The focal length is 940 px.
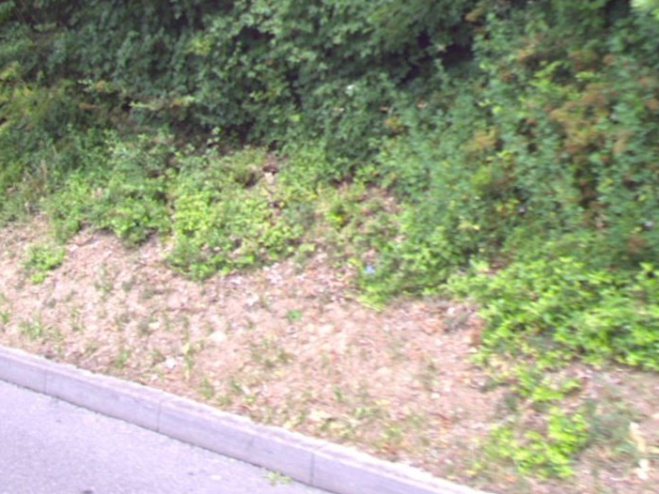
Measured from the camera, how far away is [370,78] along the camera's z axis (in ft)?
19.3

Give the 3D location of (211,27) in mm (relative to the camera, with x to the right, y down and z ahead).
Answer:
(-803, -1456, 6249)

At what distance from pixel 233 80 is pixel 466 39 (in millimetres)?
1727

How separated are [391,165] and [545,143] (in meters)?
1.15

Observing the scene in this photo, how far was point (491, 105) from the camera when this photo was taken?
554 centimetres

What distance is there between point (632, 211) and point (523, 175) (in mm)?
664

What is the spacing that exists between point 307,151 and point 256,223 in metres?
0.74

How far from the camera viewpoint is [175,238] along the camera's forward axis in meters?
6.05

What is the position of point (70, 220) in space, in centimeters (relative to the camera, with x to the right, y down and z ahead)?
(-190, -19, 685)

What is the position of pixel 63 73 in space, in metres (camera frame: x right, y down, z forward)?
(-2.24, -1.41, 7.69)

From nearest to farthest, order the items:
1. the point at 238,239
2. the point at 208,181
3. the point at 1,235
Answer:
the point at 238,239 < the point at 208,181 < the point at 1,235

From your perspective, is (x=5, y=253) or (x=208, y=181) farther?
(x=5, y=253)

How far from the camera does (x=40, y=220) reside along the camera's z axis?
717 cm

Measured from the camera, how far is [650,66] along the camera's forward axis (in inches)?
177

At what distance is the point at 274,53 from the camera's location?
248 inches

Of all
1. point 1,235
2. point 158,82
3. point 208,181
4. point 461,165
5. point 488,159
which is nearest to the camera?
point 488,159

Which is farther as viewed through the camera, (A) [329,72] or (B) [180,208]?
(B) [180,208]

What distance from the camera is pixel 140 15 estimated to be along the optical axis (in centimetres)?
688

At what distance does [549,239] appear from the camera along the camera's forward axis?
4609 mm

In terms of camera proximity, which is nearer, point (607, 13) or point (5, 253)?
point (607, 13)

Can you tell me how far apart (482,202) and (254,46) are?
247 cm

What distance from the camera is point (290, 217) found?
5510 millimetres

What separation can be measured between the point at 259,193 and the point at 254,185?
1.03 feet
